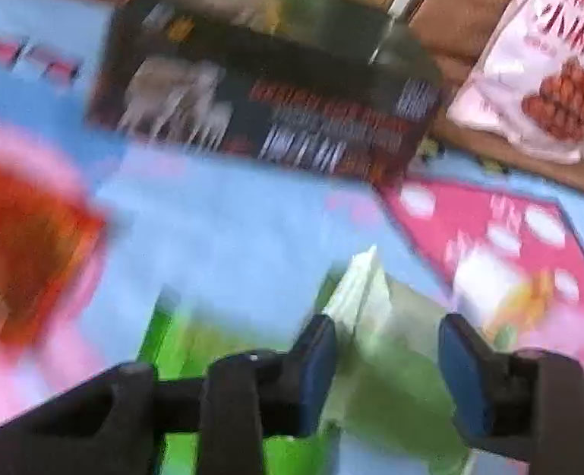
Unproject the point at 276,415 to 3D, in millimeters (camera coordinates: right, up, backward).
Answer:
(-3, -32, -99)

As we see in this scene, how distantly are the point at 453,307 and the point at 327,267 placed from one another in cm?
7.8

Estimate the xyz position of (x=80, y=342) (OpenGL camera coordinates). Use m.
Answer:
(-0.084, -0.041, -0.208)

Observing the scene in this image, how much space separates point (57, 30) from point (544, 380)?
1.234 ft

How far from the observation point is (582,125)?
50.2cm

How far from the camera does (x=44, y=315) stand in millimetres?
207

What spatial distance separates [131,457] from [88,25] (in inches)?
14.61

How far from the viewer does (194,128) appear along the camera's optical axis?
1.004 feet

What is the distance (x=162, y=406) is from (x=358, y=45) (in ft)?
0.957

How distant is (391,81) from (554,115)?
26.8 cm

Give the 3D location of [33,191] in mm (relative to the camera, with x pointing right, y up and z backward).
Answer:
(-121, 19, -242)

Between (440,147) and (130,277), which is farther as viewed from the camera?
(440,147)

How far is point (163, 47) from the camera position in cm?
27.0

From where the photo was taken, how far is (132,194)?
0.899 feet

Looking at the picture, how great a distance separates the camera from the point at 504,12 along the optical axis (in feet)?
1.530

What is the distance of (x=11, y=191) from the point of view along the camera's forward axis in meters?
0.235

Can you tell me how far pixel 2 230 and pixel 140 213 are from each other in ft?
0.235

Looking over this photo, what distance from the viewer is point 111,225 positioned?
25.5 cm

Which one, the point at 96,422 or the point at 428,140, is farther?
the point at 428,140

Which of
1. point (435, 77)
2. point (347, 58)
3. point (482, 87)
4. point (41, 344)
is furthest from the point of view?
point (482, 87)

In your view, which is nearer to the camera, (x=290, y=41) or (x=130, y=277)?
(x=130, y=277)

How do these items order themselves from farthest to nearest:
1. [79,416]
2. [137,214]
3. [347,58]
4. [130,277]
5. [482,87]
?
[482,87]
[347,58]
[137,214]
[130,277]
[79,416]

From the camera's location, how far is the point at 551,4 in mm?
422
